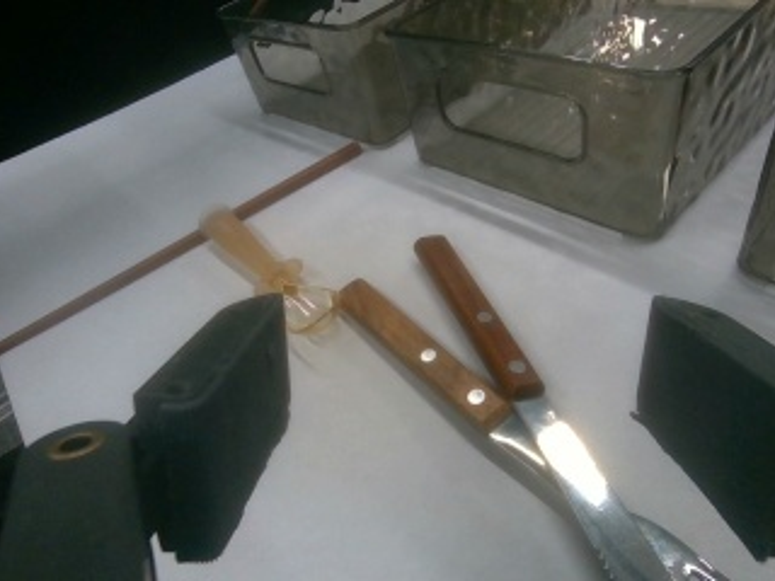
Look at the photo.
the handle at (x=364, y=303) how wide
Measure in centimeters. Just the number.
1.5
